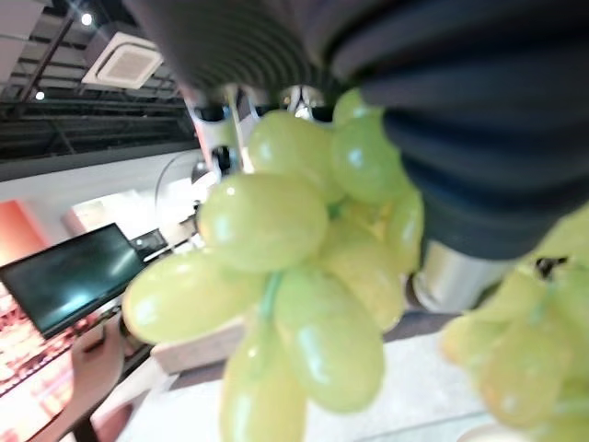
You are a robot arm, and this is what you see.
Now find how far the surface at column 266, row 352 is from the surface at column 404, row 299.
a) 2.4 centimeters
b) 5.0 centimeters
b
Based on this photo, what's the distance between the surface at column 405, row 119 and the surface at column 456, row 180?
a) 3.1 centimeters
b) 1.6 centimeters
b
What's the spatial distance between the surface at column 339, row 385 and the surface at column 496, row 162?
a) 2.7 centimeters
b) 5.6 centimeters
b
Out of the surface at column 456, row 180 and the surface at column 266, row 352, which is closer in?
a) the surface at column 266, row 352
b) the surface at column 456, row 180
b
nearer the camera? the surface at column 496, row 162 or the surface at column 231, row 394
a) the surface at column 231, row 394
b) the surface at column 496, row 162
b
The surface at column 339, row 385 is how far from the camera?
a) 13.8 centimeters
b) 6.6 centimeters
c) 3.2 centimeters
b
